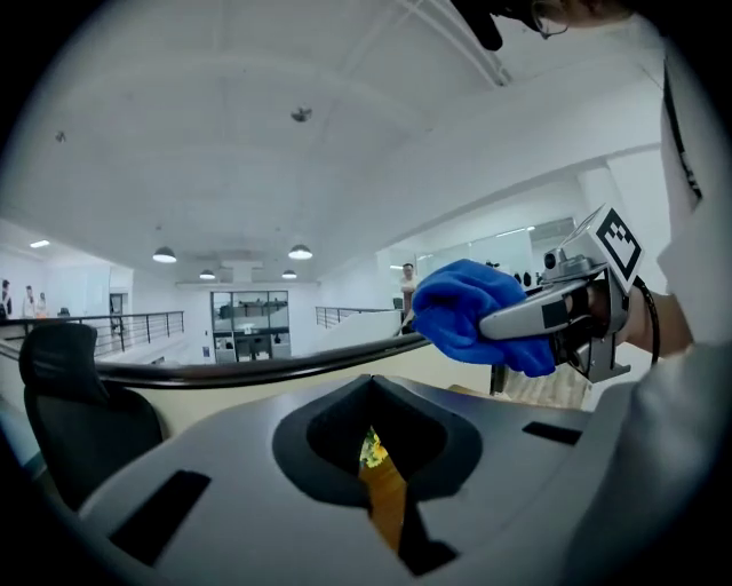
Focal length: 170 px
### Which is farther out, the surface at (416, 227) or the cloth at (469, 315)?
the surface at (416, 227)

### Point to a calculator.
no calculator in view

